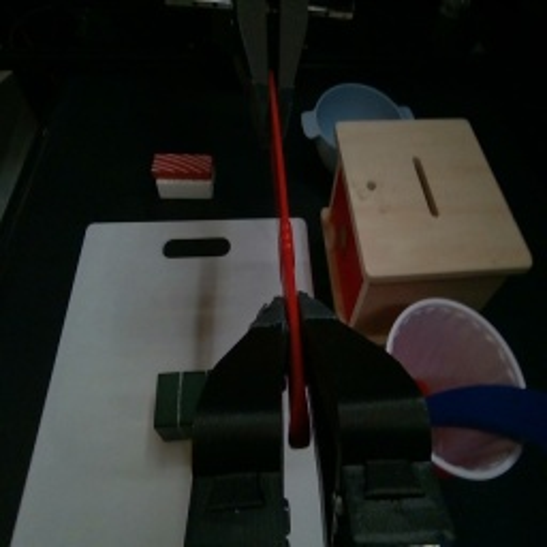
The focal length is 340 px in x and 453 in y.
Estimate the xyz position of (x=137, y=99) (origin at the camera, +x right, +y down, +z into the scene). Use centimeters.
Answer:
(-21.2, -20.2, 51.1)

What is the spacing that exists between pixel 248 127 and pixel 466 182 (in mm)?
304

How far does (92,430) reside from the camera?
30.8 cm

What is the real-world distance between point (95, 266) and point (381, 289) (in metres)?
0.315

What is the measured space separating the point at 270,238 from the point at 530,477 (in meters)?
0.313

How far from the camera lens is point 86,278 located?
37.4 cm

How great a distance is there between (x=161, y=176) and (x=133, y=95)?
0.177m

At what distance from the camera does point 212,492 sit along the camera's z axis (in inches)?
2.76

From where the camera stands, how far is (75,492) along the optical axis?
0.943 ft

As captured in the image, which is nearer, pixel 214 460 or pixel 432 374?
pixel 214 460

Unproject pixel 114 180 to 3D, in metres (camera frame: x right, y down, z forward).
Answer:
(-0.214, -0.093, 0.440)

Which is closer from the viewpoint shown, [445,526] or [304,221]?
[445,526]

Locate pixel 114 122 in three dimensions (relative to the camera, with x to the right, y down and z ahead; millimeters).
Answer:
(-237, -167, 488)

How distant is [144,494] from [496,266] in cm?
32.1

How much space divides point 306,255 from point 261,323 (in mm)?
287

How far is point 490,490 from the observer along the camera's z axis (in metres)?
0.300

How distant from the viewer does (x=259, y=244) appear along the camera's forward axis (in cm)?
39.9

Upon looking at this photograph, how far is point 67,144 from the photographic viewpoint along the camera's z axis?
1.535 feet

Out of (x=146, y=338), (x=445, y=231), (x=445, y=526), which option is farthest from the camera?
(x=146, y=338)

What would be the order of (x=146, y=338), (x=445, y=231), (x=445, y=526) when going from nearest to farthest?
(x=445, y=526) < (x=445, y=231) < (x=146, y=338)

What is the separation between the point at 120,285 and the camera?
0.372m

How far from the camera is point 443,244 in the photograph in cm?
26.0

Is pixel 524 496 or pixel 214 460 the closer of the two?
pixel 214 460
